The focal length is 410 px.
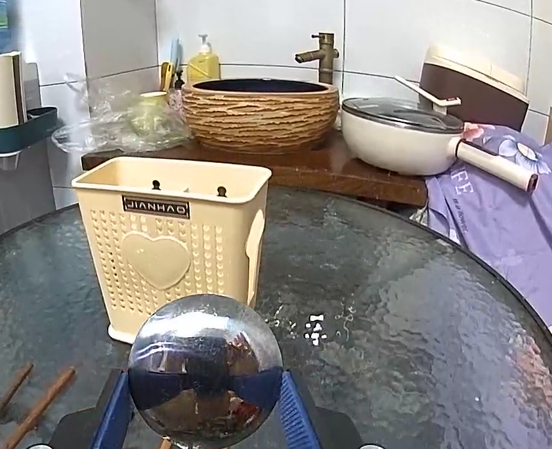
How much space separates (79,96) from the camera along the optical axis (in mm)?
896

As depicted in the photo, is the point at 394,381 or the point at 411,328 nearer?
the point at 394,381

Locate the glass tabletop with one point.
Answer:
(401, 323)

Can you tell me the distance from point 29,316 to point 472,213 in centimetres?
76.6

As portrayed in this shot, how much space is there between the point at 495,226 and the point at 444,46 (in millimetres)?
494

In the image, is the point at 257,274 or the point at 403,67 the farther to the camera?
the point at 403,67

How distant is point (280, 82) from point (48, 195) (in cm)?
73.6

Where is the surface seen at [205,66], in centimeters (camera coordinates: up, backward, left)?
(48.1, -114.6, 19.5)

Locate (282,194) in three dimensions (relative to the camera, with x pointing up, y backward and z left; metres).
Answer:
(0.051, -0.697, -0.012)

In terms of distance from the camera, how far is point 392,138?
77.1 centimetres

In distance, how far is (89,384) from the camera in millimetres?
291

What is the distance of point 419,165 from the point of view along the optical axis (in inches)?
31.13

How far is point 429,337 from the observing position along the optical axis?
0.381 m

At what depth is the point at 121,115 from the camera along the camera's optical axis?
904mm

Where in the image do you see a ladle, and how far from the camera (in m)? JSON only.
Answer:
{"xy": [205, 375], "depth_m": 0.103}

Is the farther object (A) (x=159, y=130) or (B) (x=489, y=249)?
(A) (x=159, y=130)

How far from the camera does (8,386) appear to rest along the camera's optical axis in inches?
10.68

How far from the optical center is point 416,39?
3.499ft
